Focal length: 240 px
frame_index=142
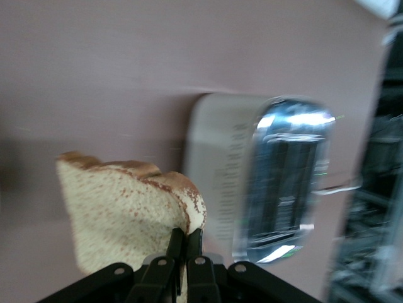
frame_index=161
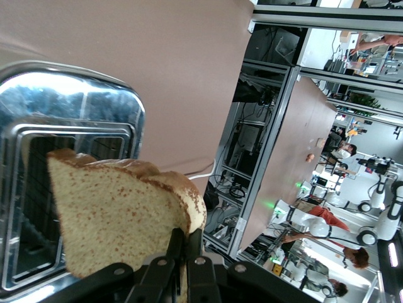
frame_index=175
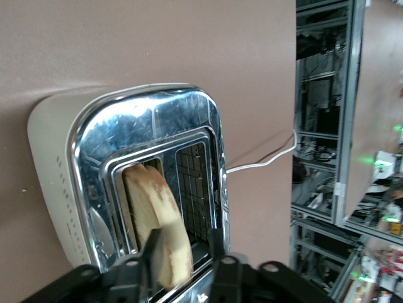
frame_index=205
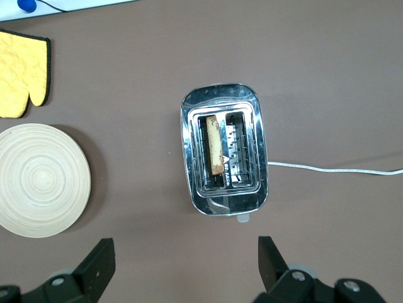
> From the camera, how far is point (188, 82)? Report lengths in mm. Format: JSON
{"result_mm": 633}
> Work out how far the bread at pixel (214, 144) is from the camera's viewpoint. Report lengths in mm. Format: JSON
{"result_mm": 448}
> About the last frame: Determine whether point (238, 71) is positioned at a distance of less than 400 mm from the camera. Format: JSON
{"result": false}
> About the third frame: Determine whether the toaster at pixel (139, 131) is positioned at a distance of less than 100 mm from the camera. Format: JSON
{"result": false}
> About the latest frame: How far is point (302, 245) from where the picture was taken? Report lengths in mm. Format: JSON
{"result_mm": 630}
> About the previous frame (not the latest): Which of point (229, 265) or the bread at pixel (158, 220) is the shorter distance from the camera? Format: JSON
{"result": "point (229, 265)"}
